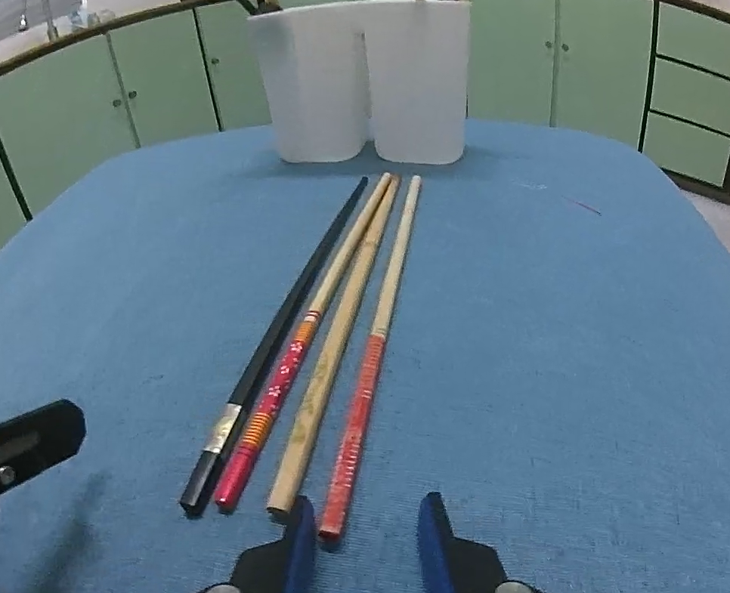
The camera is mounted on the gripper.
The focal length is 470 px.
> What depth would a depth sensor at the camera report for the spot at pixel x=156, y=193? Give it in cm.
34.2
> How far do you reckon the spot at pixel x=53, y=279 is from the spot at pixel x=24, y=223? Give it in cm.
125.4
> Give me the range from the camera to the spot at pixel x=24, y=223. Give it in cm.
115.2
> How much farther than the spot at pixel x=519, y=356 is the spot at pixel x=53, y=279 from the camera? Give it in cm.
9.7
> does the spot at pixel x=657, y=121 sit further than 200 cm away from the lens
Nope
> What's the distance from my viewpoint to the spot at pixel x=608, y=256? Give it in cm.
21.2
> Say the depth of the spot at pixel x=564, y=478. Give it in cm.
11.9
